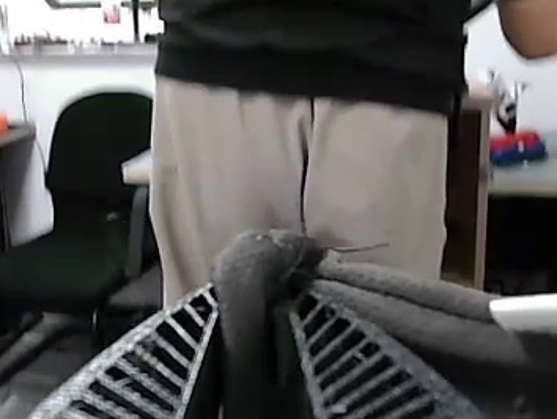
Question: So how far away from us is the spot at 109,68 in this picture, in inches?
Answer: The spot at 109,68 sits about 89.3 in away.

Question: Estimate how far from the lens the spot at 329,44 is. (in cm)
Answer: It's 56.6 cm away.

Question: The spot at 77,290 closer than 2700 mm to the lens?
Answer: Yes

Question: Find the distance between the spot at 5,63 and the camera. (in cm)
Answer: Roughly 234.2 cm.

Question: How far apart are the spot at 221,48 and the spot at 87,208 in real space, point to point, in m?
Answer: Estimated: 1.742 m.

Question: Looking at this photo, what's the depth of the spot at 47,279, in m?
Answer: It's about 1.856 m away.

